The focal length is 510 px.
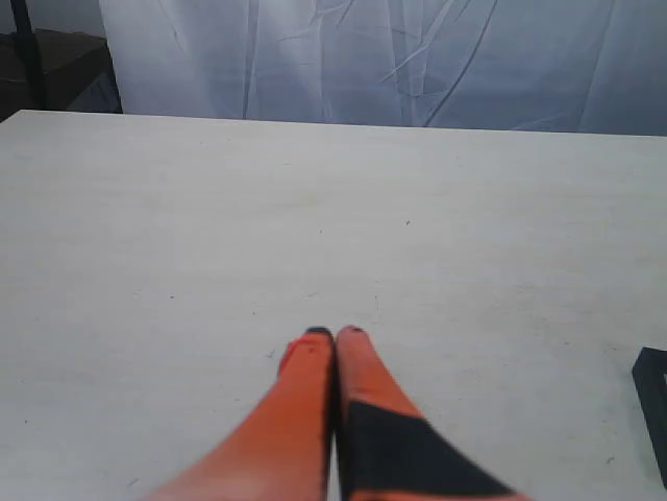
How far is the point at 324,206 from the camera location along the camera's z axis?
506mm

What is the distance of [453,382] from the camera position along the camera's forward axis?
33.2 centimetres

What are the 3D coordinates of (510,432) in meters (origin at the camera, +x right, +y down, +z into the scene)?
(0.105, 0.120, 0.304)

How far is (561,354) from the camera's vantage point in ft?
1.166

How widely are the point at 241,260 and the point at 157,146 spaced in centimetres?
24.4

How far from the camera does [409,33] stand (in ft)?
2.440

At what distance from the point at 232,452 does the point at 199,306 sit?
32.6cm

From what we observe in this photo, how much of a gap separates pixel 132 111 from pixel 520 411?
0.694 metres

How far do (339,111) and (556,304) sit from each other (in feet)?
1.655

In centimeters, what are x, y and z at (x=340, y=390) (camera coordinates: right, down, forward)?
(0.2, 3.2, 9.9)

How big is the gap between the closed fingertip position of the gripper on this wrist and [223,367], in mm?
235

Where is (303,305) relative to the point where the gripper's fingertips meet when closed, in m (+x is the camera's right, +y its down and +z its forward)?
(-0.022, 0.027, 0.267)

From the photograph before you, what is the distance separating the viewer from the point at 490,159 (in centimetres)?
60.4

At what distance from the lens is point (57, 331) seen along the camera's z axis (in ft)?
1.173

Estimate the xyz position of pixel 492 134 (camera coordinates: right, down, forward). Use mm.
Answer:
(208, -120, 665)

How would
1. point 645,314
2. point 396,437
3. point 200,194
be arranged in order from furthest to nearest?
1. point 200,194
2. point 645,314
3. point 396,437

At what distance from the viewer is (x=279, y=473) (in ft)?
0.209

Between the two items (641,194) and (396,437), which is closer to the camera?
(396,437)

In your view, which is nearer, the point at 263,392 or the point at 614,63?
the point at 263,392

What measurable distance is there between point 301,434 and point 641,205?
21.92 inches

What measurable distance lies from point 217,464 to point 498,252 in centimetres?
41.9

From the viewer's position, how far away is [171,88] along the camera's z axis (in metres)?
0.769

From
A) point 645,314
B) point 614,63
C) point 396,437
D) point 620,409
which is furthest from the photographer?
point 614,63

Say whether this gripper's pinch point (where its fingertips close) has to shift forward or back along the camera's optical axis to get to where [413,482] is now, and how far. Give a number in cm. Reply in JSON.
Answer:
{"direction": "back", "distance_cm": 5.7}

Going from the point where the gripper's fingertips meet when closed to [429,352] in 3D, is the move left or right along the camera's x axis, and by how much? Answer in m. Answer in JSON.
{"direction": "right", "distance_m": 0.066}

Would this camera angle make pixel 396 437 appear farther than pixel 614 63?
No

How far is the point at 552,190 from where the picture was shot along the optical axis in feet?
1.797
